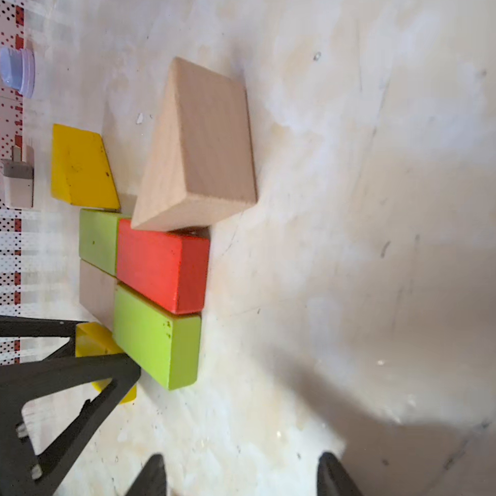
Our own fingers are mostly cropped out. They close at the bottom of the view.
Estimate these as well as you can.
Is my end effector aligned on the red block located at (162, 260) inside 30 millimetres? Answer yes or no. no
find the forward offset of the red block located at (162, 260) from the fingertips along the approach axis
I need it in mm. 68
